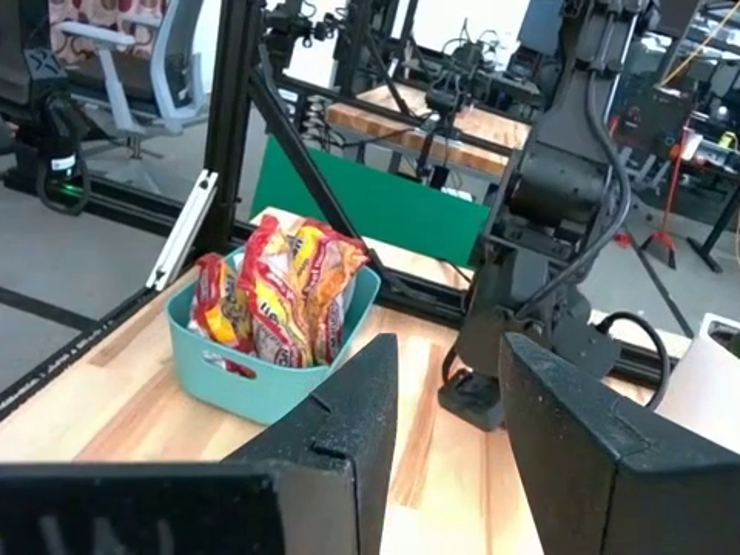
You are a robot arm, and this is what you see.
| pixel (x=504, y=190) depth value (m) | 0.34 |
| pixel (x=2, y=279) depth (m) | 1.99 |
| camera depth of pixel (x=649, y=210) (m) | 3.81 |
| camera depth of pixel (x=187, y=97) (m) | 3.00 |
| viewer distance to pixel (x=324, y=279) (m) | 0.51 |
